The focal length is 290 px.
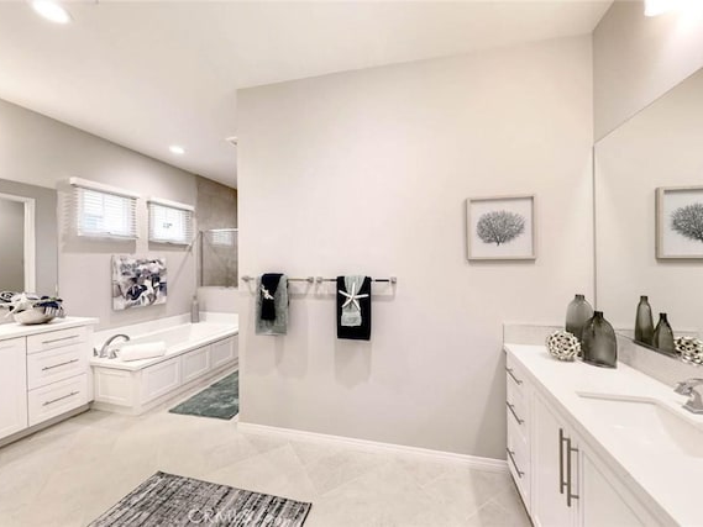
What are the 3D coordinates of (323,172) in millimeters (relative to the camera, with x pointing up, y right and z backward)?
(674, -204, -2160)

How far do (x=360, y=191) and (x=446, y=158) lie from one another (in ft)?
2.03

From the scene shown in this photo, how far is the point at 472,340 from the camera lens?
1.91 m

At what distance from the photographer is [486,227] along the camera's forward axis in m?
1.87

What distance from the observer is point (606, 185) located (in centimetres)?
165

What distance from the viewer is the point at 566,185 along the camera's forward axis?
5.81 ft

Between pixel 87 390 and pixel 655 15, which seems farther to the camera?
pixel 87 390

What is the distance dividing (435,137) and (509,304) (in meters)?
1.20

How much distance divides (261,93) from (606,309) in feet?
9.05

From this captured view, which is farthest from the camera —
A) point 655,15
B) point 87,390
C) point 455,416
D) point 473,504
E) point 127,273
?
point 127,273

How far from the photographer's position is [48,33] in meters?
1.79

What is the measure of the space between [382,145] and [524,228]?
109cm

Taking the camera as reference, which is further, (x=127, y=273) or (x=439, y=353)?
(x=127, y=273)

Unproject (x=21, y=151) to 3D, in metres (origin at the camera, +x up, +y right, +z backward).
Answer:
(0.98, -2.85, -2.60)

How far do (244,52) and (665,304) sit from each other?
107 inches

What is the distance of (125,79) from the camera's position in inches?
87.2

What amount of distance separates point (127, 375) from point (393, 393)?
7.65 feet

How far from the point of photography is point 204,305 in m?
4.40

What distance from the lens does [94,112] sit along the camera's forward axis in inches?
106

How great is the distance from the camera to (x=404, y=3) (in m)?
1.55

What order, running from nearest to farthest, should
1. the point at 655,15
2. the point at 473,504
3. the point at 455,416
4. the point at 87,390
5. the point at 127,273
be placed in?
the point at 655,15 < the point at 473,504 < the point at 455,416 < the point at 87,390 < the point at 127,273

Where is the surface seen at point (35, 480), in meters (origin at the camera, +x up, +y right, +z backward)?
(-1.32, -1.92, -1.83)
